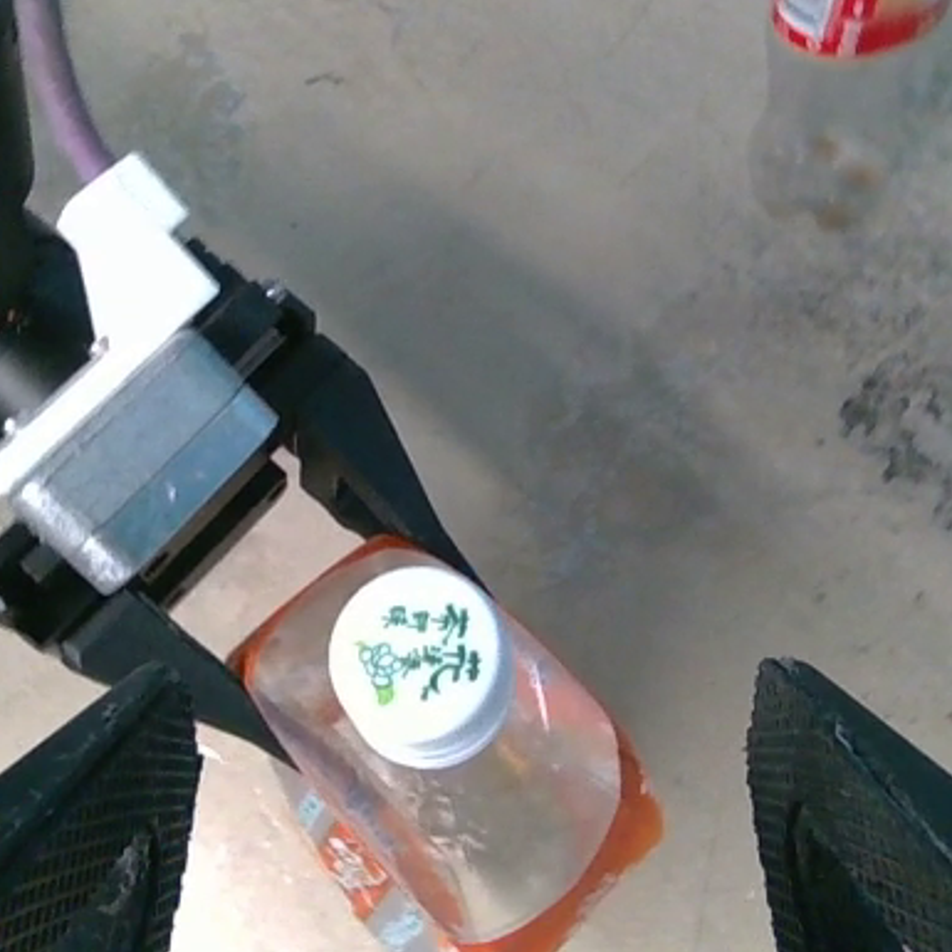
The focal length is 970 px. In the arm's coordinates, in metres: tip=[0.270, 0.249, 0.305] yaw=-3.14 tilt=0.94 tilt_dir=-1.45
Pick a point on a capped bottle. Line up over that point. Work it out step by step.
Capped bottle: at (483, 785)
Where the gripper would land: (565, 779)
Error right in the image ≈ -0.016 m
Error up in the image ≈ -0.001 m
Image right, in the arm's axes = (cos(yaw), sin(yaw)) = (cos(-3.14), sin(-3.14)) = (-1.000, -0.002)
Image up, in the arm's axes = (-sin(yaw), cos(yaw)) = (0.002, -1.000)
Move = error right × image right + error up × image up = -0.016 × (-1.000, -0.002) + (-0.001) × (0.002, -1.000) = (0.016, 0.001) m
Goal = tip + move = (0.270, 0.249) + (0.016, 0.001) = (0.286, 0.250) m
Length of the move = √(0.016² + 0.001²) = 0.016 m
Lined up before moving (within 0.02 m)? 0.016 < 0.02, so yes
